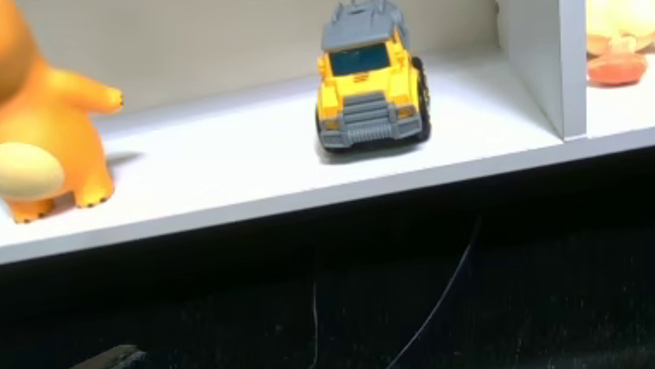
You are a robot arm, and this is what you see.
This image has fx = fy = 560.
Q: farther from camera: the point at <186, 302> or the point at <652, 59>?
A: point at <186, 302>
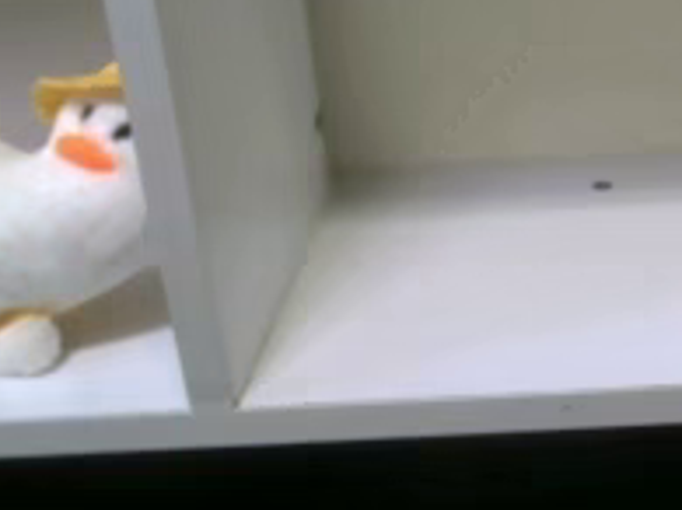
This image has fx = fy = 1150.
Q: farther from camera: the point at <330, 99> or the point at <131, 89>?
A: point at <330, 99>
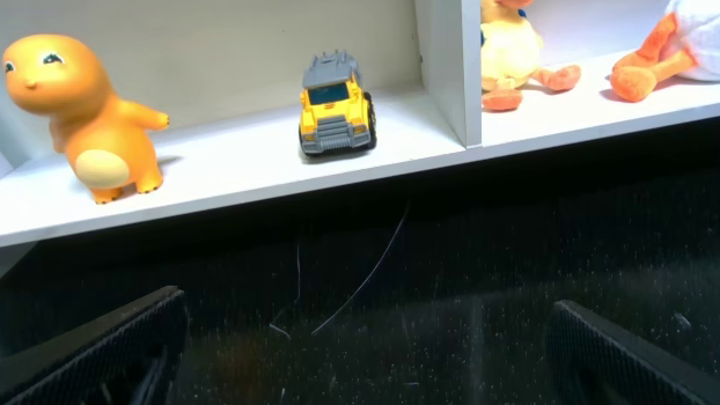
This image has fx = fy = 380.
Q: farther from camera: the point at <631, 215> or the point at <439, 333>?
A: point at <631, 215>
